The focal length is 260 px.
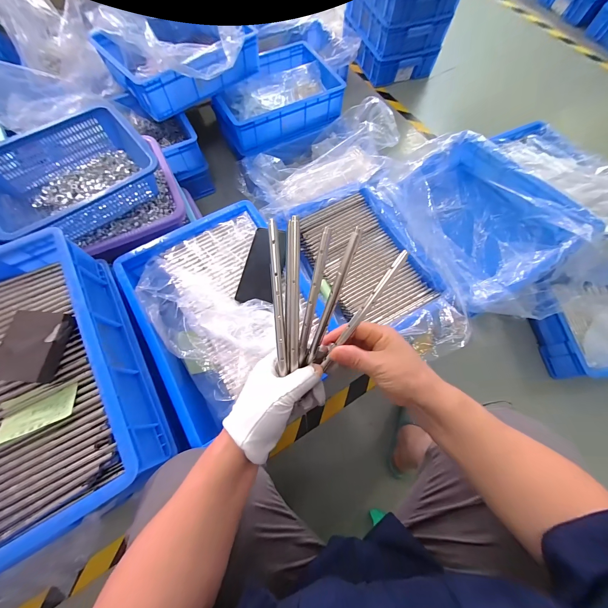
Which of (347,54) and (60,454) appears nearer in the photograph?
(60,454)

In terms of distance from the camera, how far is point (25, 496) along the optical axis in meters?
0.324

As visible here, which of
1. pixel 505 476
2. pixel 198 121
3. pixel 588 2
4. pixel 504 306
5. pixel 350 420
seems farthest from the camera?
pixel 588 2

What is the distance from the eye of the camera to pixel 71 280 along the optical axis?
390 mm

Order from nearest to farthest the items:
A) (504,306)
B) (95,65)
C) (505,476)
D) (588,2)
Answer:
(505,476), (504,306), (95,65), (588,2)

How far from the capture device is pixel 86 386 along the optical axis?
39.1 centimetres

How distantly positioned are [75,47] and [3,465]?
1.118m

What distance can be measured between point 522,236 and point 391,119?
0.484 m

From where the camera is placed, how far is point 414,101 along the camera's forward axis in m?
1.263

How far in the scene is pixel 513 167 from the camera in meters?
0.637

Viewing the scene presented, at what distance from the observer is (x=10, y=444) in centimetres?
33.8

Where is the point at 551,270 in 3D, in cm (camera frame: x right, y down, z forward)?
(53.4, -7.1, 57.0)

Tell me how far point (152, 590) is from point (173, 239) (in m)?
0.526

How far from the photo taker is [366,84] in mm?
1246

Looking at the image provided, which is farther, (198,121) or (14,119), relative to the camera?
(198,121)

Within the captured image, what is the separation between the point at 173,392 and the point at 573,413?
2029 millimetres

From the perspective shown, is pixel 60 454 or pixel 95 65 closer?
pixel 60 454

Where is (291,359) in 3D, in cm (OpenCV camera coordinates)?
(-1.3, 5.8, 27.3)

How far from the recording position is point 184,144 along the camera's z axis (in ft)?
2.590

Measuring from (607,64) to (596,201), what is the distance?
1513 millimetres

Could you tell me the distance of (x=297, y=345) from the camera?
0.898 feet

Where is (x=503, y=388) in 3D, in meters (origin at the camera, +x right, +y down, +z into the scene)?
(0.594, 0.249, 0.783)

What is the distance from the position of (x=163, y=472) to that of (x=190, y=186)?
86.8cm
